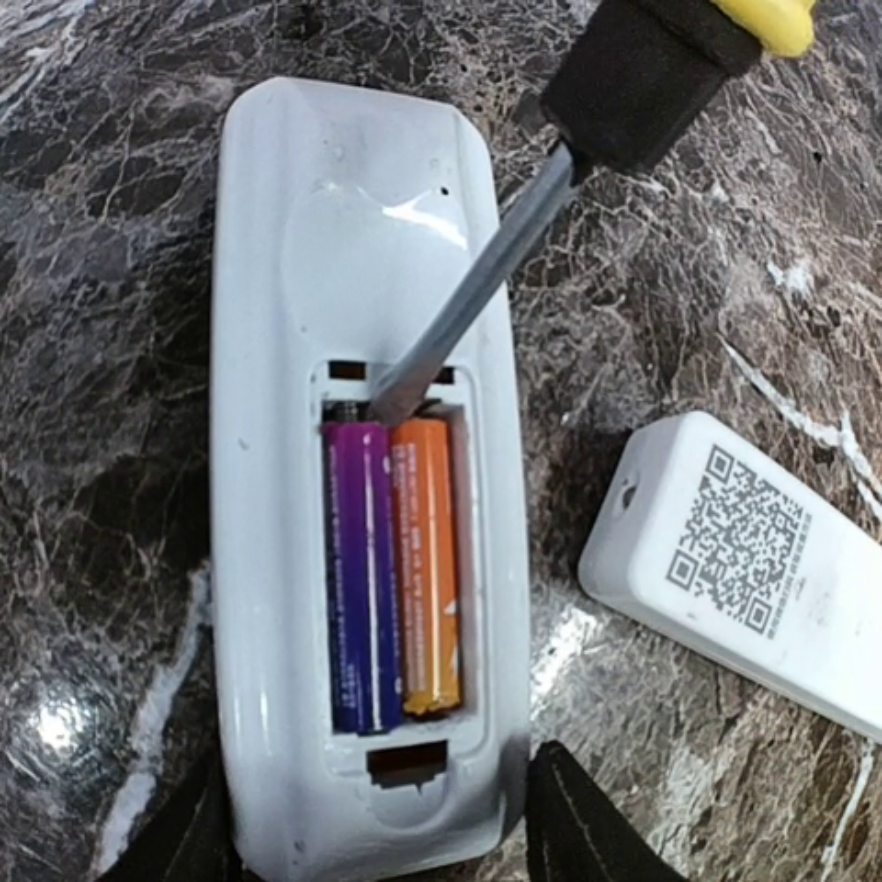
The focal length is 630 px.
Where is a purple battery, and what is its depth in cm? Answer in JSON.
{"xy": [362, 588], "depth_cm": 8.2}
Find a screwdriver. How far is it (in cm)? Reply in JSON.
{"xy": [645, 65], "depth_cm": 4.1}
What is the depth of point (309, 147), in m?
0.09
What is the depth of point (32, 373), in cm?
10.2
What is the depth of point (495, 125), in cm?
12.5
